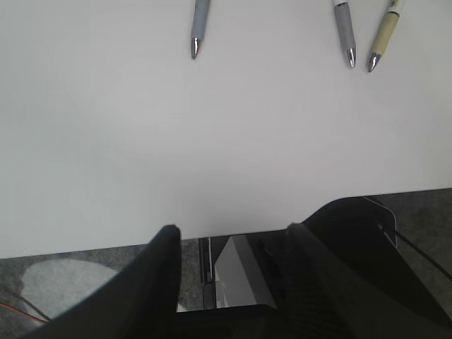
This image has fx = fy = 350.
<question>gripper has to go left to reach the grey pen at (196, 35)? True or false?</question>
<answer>true</answer>
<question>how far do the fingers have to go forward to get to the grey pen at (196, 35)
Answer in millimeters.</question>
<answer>207</answer>
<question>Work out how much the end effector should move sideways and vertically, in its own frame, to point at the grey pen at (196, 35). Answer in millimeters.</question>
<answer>left: 29, up: 64</answer>
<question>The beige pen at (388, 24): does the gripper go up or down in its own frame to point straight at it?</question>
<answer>up</answer>
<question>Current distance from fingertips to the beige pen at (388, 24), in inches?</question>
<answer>11</answer>
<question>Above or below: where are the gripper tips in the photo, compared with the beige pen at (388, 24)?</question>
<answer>below</answer>
